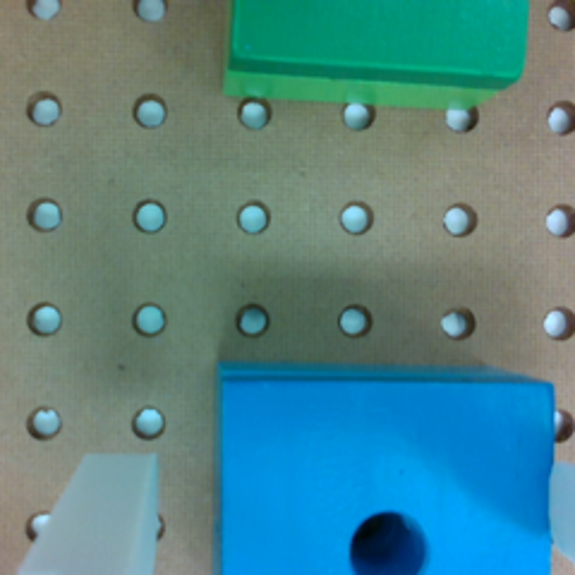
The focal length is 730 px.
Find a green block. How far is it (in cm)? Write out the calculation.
Location: (444, 53)
Endpoints: (228, 53), (523, 53)
Apparent span = 523 - 228 = 295 px
True span ≈ 6.0 cm
Depth = focal length × true span / apparent span = 730 × 6.0 / 295 = 14.8 cm
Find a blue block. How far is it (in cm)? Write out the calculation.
Location: (358, 470)
Endpoints: (220, 469), (548, 474)
Apparent span = √((548 - 220)² + (474 - 469)²) = 328 px
True span ≈ 6.7 cm
Depth = focal length × true span / apparent span = 730 × 6.7 / 328 = 14.9 cm
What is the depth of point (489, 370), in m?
0.175
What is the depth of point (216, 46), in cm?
17.8
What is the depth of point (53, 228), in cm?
17.8
